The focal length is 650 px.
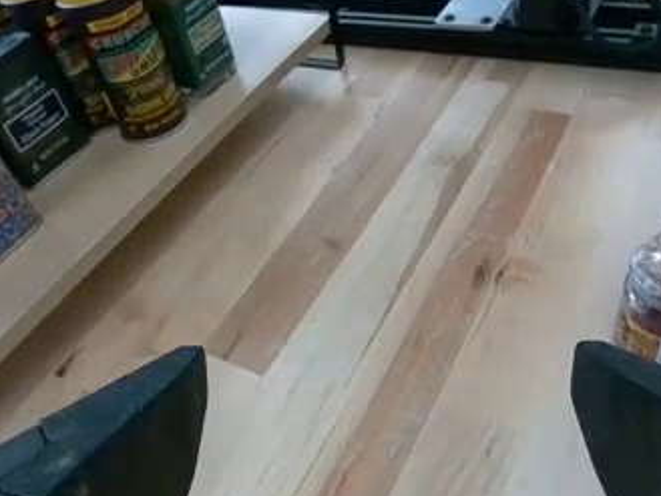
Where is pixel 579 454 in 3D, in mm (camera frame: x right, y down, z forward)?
(107, 89, 278)

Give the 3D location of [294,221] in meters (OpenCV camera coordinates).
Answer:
(-0.024, -0.017, 0.423)

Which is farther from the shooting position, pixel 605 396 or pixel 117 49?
pixel 117 49

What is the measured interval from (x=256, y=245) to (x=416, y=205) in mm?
105

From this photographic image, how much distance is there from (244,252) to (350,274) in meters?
0.075

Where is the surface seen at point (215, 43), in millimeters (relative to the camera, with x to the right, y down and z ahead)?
(-81, -144, 459)

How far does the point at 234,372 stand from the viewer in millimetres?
344

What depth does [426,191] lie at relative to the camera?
1.378 feet

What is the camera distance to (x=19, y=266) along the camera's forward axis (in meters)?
0.371

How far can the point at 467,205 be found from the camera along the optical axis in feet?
1.324

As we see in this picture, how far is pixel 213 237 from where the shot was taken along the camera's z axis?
0.426 metres

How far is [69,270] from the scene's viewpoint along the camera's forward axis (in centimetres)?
36.2

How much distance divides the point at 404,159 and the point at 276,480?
0.781 feet

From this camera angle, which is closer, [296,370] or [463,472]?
[463,472]

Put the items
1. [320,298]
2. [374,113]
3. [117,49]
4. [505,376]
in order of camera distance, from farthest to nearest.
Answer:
[374,113] > [117,49] > [320,298] > [505,376]

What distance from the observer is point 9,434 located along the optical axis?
34.1 centimetres

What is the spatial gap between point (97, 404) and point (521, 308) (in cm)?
29.0

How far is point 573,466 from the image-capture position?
27.4 centimetres

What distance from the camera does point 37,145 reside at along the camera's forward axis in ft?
1.360

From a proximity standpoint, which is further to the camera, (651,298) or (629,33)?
(629,33)

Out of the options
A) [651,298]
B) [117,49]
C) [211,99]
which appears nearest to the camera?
[651,298]

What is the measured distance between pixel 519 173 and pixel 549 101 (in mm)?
83

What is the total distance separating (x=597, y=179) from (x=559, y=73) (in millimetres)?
126
